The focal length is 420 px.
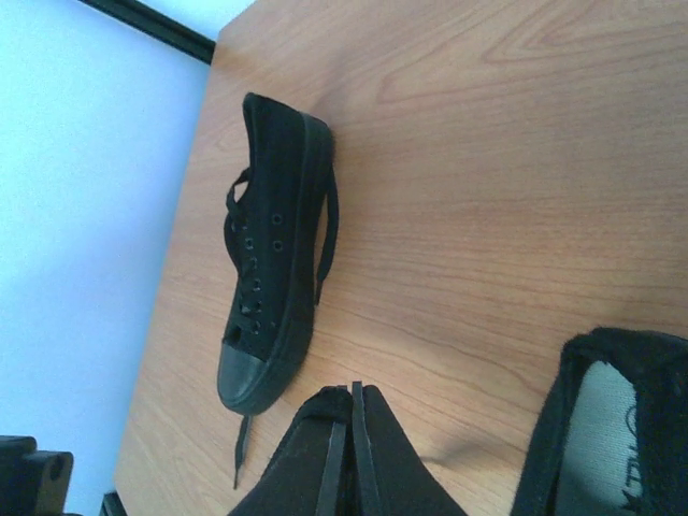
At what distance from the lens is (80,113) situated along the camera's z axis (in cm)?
59.7

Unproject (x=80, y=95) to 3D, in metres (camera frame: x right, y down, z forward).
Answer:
(-0.378, -0.232, 0.596)

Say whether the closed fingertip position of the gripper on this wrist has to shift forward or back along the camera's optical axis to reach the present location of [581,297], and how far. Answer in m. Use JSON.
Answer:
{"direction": "forward", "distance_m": 0.092}

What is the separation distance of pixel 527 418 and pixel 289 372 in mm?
176

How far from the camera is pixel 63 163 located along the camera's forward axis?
0.588m

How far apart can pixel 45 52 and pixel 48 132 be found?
0.108 metres

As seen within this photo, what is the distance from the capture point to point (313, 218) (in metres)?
0.342

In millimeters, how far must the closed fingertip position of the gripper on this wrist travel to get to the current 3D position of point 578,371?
72

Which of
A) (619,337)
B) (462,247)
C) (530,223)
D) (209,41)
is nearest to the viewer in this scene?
(619,337)

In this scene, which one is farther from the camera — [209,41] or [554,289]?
[209,41]

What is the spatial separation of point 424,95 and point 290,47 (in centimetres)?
23.4

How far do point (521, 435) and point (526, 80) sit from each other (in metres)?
0.185

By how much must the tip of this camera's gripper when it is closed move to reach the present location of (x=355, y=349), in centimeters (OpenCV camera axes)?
(0.6, 3.0, 19.5)

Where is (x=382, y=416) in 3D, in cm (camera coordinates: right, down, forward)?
(0.7, 2.8, 7.4)

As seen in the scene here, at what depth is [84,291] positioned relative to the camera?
611mm

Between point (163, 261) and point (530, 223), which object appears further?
point (163, 261)

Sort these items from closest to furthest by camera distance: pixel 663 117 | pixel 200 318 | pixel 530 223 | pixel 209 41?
pixel 663 117 < pixel 530 223 < pixel 200 318 < pixel 209 41

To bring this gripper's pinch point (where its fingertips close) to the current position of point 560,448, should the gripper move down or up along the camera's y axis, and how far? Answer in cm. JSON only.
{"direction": "down", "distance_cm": 2.5}

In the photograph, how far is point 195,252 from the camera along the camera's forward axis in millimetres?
549

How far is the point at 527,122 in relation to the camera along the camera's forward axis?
225 mm

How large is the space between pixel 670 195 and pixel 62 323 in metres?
0.696

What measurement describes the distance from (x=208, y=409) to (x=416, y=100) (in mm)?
358

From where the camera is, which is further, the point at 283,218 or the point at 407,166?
the point at 283,218

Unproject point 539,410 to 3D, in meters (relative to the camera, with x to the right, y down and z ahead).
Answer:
(0.089, 0.070, 0.192)

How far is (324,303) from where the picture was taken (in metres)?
0.326

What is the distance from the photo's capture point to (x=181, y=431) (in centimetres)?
47.2

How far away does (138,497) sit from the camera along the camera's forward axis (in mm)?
528
